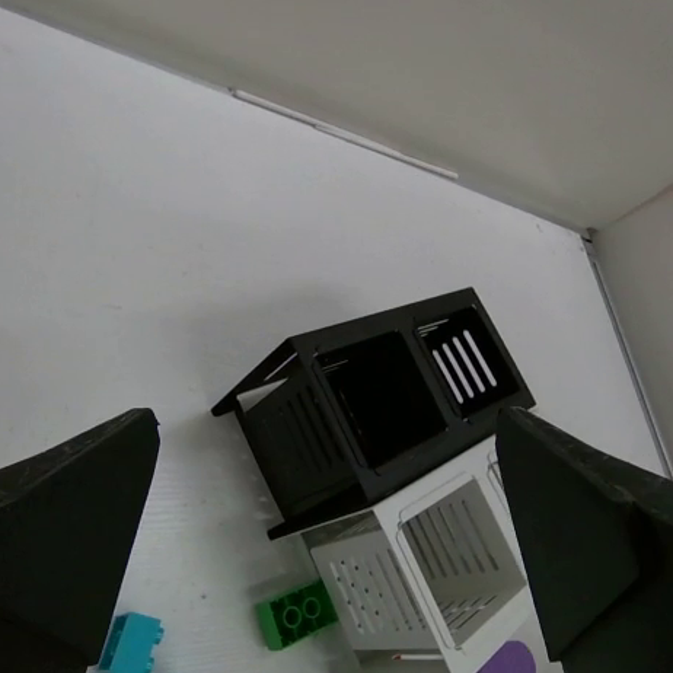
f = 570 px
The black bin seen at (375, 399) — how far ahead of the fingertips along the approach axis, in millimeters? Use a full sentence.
The black bin seen at (375, 399) lies ahead of the gripper tips, along the gripper axis, by 161 mm.
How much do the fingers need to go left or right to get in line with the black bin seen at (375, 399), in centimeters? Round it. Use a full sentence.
The side offset from the fingertips to the black bin seen at (375, 399) works out to 3 cm to the right.
